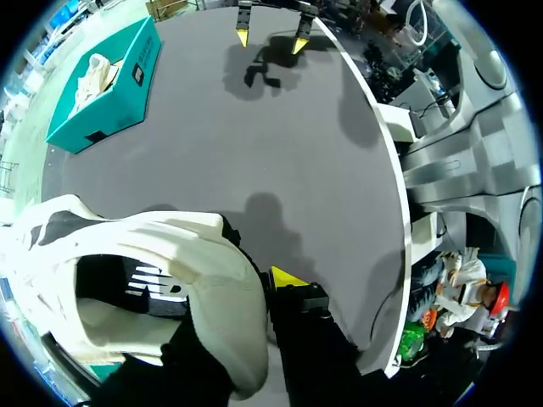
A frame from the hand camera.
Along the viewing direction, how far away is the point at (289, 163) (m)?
0.356 meters.
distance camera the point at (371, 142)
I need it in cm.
Somewhere near 38.7 centimeters.
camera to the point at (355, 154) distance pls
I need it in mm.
Maybe 376 millimeters.
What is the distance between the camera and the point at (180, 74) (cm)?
Around 35.1 centimeters.
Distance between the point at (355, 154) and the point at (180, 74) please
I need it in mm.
It's about 497 millimeters.
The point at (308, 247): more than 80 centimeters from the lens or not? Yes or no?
No
